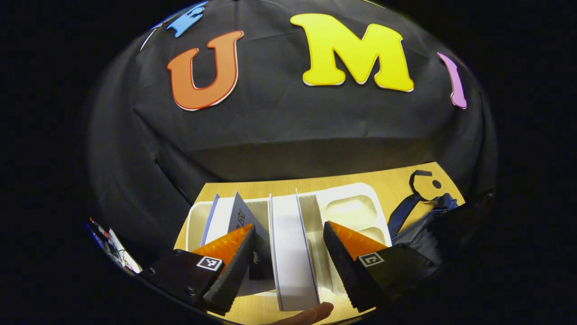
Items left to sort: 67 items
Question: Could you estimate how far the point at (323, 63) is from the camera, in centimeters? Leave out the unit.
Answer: 26.3

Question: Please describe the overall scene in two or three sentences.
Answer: A wide-angle view shows two orange and black gripper fingers positioned over a pale tray holding upright, book-like objects. The tray rests on a light wood-coloured surface, with dark items at its right side. Behind it, large colourful letters are displayed on black fabric.

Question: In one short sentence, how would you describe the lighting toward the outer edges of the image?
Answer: The outer edges of the image are very dark, almost entirely black.

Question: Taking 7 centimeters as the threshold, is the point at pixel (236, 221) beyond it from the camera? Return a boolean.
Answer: True

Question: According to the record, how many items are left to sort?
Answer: There are 67 items left to sort.

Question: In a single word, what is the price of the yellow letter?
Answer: Unknown

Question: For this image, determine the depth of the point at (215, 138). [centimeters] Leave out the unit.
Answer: 40.6

